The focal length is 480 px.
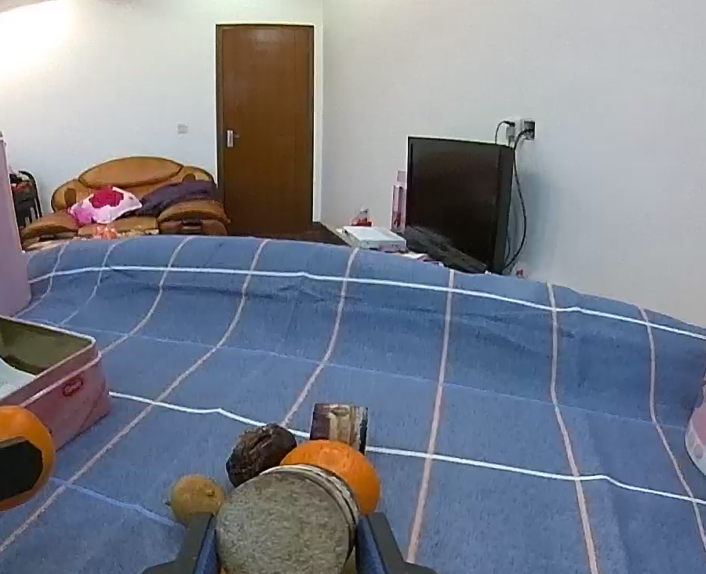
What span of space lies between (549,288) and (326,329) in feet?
0.646

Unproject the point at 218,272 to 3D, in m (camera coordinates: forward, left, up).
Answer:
(0.440, 0.124, 0.016)

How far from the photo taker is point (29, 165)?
3.572 m

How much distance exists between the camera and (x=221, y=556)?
0.096 meters

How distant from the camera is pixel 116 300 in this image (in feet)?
1.464

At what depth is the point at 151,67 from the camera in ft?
12.293

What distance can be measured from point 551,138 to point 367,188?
6.248 feet

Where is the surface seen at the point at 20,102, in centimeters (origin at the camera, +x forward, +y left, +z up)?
(339.7, 284.4, 189.2)

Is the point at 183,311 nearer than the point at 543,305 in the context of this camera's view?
No

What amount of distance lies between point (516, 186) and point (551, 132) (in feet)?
0.808

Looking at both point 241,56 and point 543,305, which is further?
point 241,56

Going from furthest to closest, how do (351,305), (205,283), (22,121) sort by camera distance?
(22,121), (205,283), (351,305)

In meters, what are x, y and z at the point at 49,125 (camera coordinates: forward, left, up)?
(3.560, 2.595, 1.624)

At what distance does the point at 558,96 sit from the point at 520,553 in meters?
1.570

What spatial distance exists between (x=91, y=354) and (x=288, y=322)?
6.87 inches

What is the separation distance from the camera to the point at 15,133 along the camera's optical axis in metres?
3.456

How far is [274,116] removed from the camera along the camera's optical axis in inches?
166.95

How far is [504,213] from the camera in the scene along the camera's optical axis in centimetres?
156.8

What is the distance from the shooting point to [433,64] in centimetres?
223.3

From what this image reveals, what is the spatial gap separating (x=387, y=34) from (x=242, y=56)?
1803 millimetres

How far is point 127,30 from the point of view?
3.584 m

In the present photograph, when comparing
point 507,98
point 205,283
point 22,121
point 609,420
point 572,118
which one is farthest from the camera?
point 22,121

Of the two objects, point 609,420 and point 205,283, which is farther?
point 205,283
